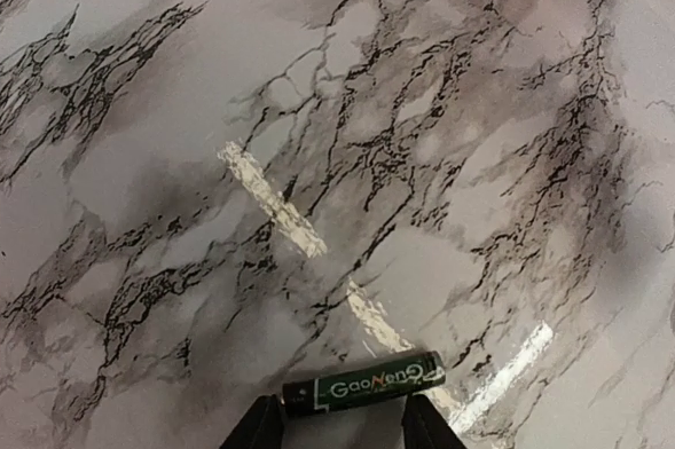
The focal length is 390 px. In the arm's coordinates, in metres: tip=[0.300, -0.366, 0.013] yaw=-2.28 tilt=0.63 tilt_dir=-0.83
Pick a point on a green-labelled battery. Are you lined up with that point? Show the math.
Green-labelled battery: at (406, 376)
Spot straight below the gripper: (342, 414)
Gap right in the picture ≈ 0.017 m
Gap up in the picture ≈ 0.009 m
Picture right, in the arm's axes = (cos(yaw), sin(yaw)) = (cos(-2.28), sin(-2.28)) = (-0.651, -0.759)
Picture up, in the arm's axes = (-sin(yaw), cos(yaw)) = (0.759, -0.651)
Move = gap right × picture right + gap up × picture up = 0.017 × (-0.651, -0.759) + 0.009 × (0.759, -0.651) = (-0.004, -0.019) m
Target = tip + move = (0.300, -0.366) + (-0.004, -0.019) = (0.296, -0.385) m
Length of the move = √((-0.004)² + (-0.019)²) = 0.019 m
Lined up (within 0.02 m)? 0.019 < 0.02, so yes
